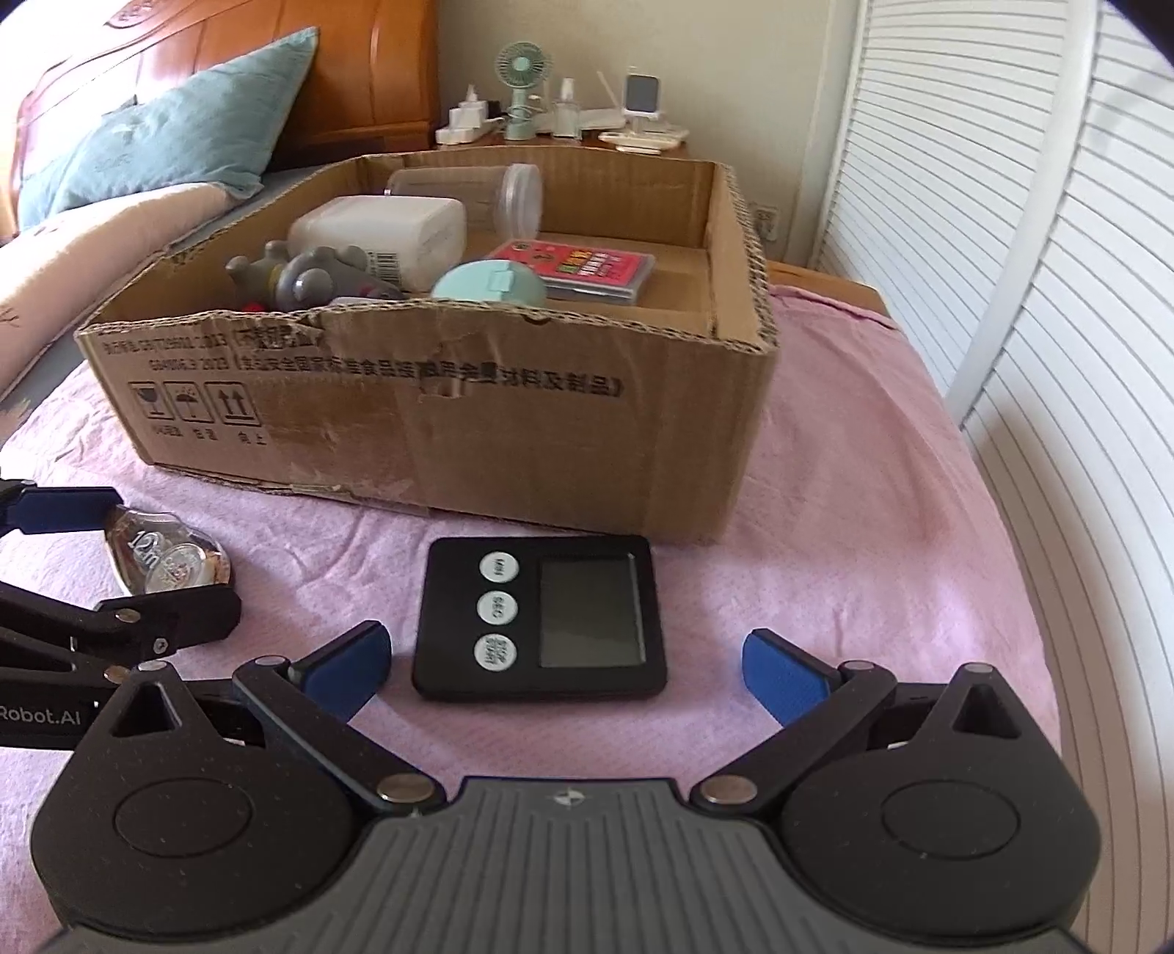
Operator: depth of the black timer
Use a full sentence.
Robot: Measured from the camera, the black timer is 15.1 centimetres away.
Operator: I'd like to know the width of the black timer. Use a full sentence.
Robot: Side to side, the width of the black timer is about 6.7 centimetres.
Operator: Which is closer to the camera if you compare the cardboard box near <613, 419> and the pink cloth? Use a full sentence.
Robot: In the depth comparison of the cardboard box near <613, 419> and the pink cloth, the closer one is the cardboard box.
